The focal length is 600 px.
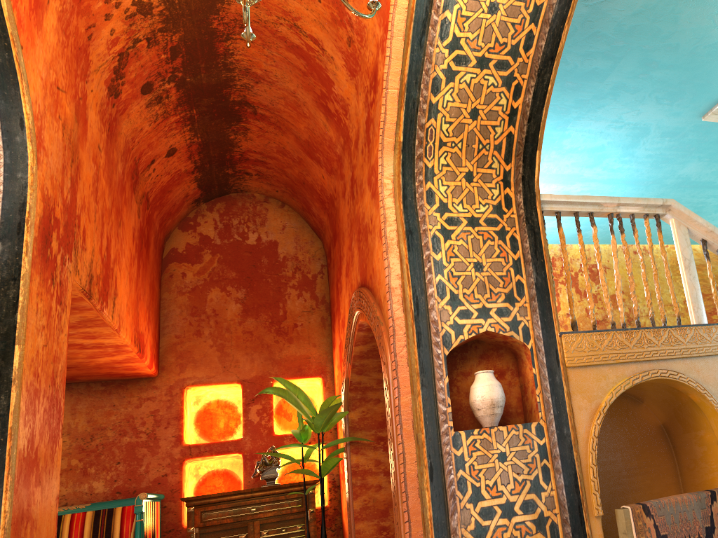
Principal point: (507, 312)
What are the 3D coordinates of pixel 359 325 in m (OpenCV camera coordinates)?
(-1.41, 0.13, 5.89)

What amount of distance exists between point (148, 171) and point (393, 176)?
12.0ft

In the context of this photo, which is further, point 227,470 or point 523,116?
point 227,470

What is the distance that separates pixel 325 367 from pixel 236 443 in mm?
1407

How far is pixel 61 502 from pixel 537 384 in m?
5.85

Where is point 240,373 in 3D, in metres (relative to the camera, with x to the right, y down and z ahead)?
(-3.33, 0.78, 7.60)

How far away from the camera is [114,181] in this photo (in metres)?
5.24

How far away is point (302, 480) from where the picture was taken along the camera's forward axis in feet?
27.0

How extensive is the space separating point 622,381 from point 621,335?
0.35 m

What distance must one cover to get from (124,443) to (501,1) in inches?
252

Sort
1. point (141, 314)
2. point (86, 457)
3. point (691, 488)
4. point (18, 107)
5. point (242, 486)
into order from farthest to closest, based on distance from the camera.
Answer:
1. point (242, 486)
2. point (86, 457)
3. point (141, 314)
4. point (691, 488)
5. point (18, 107)

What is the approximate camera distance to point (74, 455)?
22.2 ft

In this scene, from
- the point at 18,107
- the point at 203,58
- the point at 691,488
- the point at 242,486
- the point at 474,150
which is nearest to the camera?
the point at 18,107

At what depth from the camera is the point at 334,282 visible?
25.2ft

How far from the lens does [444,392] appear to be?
3929 mm

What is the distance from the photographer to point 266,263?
26.6 feet

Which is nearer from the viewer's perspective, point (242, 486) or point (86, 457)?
point (86, 457)

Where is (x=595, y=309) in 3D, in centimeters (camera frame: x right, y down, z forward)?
(151, -4, 975)

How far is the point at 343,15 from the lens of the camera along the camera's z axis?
4.76 metres

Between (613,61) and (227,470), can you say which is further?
(227,470)

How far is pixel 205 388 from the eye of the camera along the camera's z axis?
7.58 meters

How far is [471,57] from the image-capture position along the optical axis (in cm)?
406

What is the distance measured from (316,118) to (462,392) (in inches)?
145
